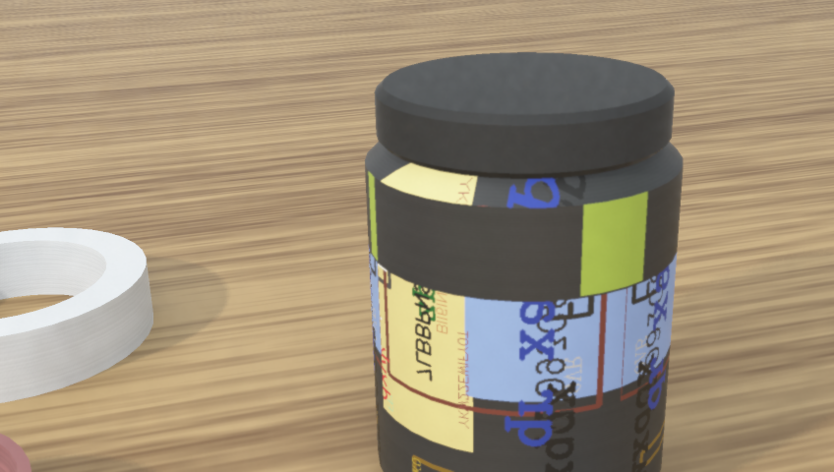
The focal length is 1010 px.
Prompt: Between the surface at (37, 290) and the jar seen at (522, 264), what's the distance in metres?
Response: 0.262

Prompt: What's the camera depth reading for the jar seen at (522, 264) in metres?
Response: 0.231

Prompt: depth from camera for the surface at (327, 33)
Measure in metres.
Response: 0.987

